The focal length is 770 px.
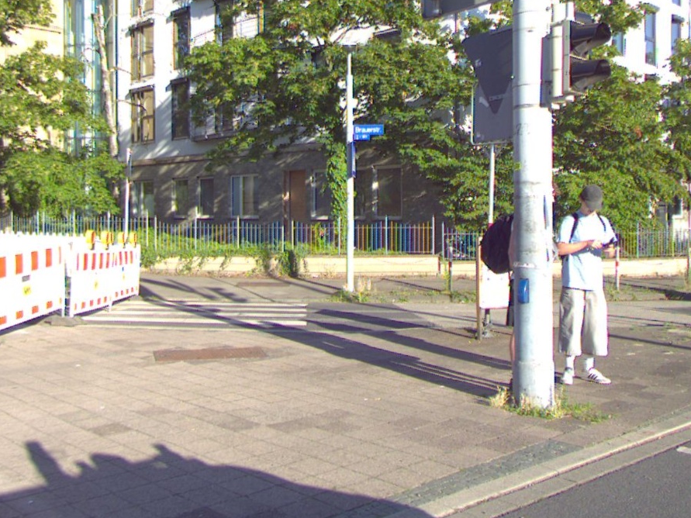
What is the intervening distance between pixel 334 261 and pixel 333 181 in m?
2.33

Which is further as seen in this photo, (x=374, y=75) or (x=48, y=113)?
(x=48, y=113)

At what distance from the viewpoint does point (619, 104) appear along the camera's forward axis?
21349 mm

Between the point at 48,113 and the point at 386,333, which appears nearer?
the point at 386,333

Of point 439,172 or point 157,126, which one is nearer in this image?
point 439,172

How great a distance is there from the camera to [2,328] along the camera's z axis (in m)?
10.0

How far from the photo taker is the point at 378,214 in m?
23.9

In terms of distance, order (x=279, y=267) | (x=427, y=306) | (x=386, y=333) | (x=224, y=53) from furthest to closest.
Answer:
1. (x=279, y=267)
2. (x=224, y=53)
3. (x=427, y=306)
4. (x=386, y=333)

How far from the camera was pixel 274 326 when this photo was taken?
11.0 m

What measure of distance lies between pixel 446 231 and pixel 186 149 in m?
13.2

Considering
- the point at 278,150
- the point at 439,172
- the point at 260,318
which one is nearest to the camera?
the point at 260,318

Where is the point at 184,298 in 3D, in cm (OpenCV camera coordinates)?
(-330, 78, 1560)

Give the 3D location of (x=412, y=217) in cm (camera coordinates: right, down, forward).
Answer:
(194, -120, 2291)

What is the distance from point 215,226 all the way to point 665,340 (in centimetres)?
2191

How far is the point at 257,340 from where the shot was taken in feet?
31.1

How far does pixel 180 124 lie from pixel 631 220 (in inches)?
776

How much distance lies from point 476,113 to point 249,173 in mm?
18551

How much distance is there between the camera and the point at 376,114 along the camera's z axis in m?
19.2

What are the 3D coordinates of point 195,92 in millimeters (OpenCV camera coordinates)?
(-4045, -4285, 20162)

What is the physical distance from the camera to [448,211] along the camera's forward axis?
66.8 feet

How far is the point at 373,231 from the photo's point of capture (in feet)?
78.7

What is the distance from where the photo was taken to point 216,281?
17.9 meters

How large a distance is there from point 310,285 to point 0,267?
8.67 meters
